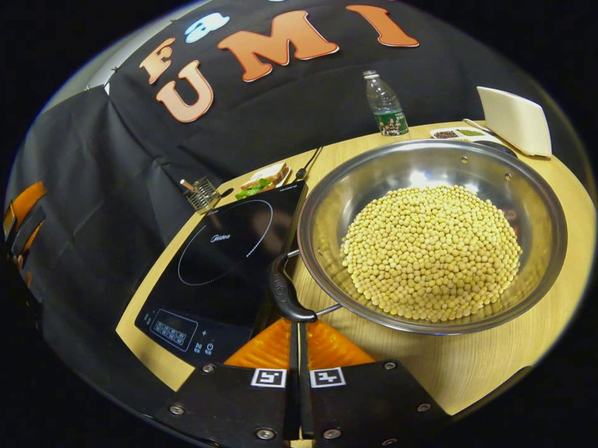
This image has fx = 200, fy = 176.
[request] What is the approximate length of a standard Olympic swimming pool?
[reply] A standard Olympic swimming pool is 50 metres long.
[request] Is the distance from the camera to the steel pot seen at column 332, row 186 greater than the distance to the spot at column 375, row 318?
[reply] Yes.
[request] How far back from the lens is the spot at column 134, row 186 (cm)? Reply in plain English.
[reply] Estimated at 72.9 centimetres.
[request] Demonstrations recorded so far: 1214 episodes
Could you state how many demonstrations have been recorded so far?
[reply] 1214 episodes.
[request] Pick the farther one: the black induction cooktop seen at column 220, row 261 or the sandwich seen at column 263, row 181. Reply in plain English.
[reply] the sandwich
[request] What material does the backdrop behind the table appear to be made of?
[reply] Black fabric.
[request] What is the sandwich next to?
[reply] The sandwich is next to the far edge of the black cooktop.
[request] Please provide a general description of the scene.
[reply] A wide-angle view shows a tabletop holding a shiny vessel filled with pale yellow beans, beside a flat black cooktop. A plastic bottle, a sandwich and some small containers stand farther back, in front of a dark cloth backdrop with large decorative letters. The orange and black fingers of a gripper are visible at the bottom.
